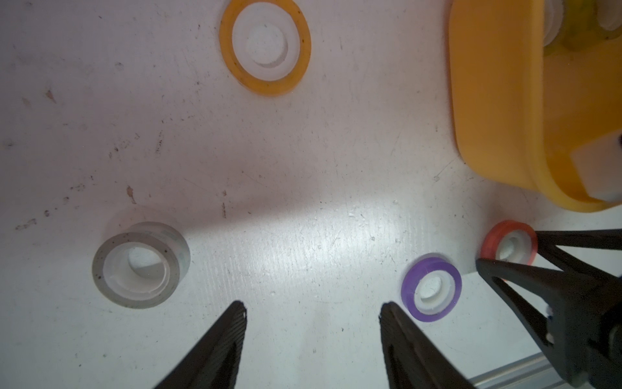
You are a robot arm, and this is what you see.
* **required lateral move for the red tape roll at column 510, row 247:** right
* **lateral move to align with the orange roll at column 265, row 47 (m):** left by 0.028
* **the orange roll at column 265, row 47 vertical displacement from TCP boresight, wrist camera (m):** up by 0.102
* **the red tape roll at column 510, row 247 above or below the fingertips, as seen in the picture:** above
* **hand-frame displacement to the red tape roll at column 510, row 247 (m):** right by 0.180; down by 0.042; forward by 0.092
